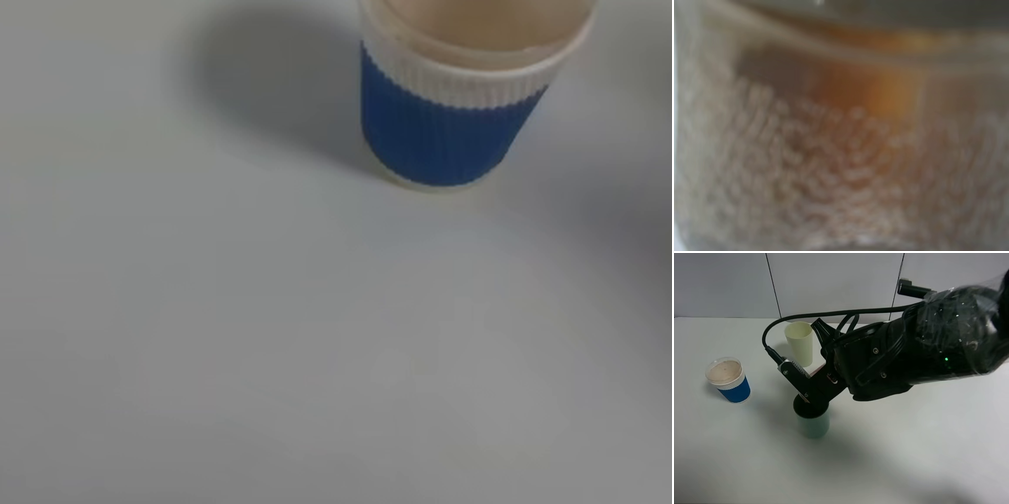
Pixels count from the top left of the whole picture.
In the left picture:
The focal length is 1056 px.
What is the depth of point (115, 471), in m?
0.337
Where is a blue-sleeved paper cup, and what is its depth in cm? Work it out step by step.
Pixel: (468, 54)
Endpoints: (362, 38), (583, 38)
Span in pixels = 583 - 362 = 221 px
Real span ≈ 6.9 cm
Depth = focal length · real span / span in pixels = 1056 · 6.9 / 221 = 33.0 cm
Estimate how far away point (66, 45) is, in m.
0.453
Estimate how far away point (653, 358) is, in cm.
35.8
